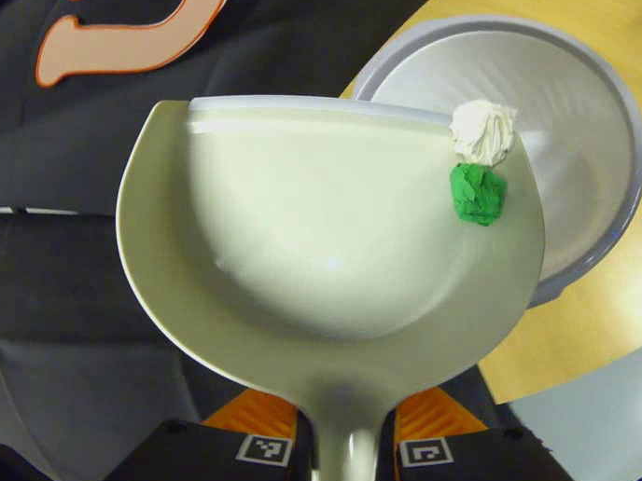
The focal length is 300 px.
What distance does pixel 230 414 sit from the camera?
0.279ft

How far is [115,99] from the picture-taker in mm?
373

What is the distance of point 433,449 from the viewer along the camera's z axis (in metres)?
0.059

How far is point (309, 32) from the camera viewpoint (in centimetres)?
39.8

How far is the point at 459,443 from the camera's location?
0.059 m

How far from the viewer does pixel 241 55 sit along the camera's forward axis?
15.76 inches

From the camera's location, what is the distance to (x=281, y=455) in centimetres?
6.1
